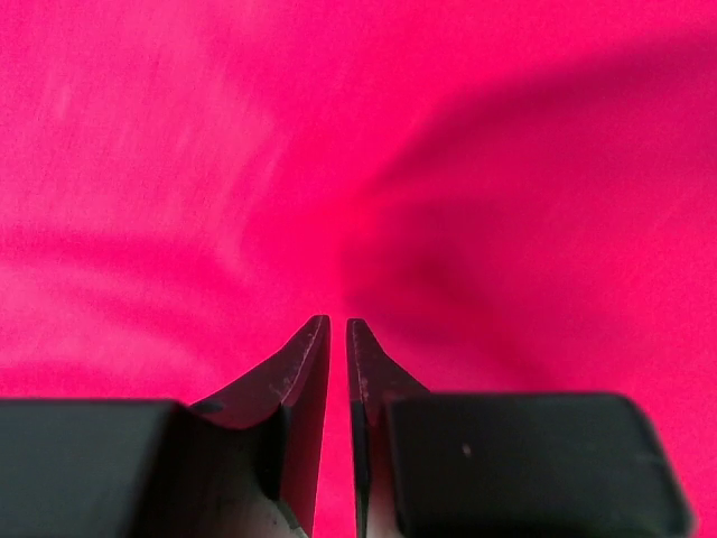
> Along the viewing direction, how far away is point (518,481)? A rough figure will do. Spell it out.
thirty millimetres
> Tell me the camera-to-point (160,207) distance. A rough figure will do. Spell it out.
one hundred eighty-six millimetres
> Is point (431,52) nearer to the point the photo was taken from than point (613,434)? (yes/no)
no
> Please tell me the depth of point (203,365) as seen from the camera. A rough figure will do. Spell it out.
two hundred nine millimetres
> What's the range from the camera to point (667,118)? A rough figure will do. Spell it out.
one hundred forty-seven millimetres
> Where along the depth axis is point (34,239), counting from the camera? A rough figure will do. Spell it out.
one hundred ninety-five millimetres
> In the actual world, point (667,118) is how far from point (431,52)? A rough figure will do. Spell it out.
eighty-three millimetres
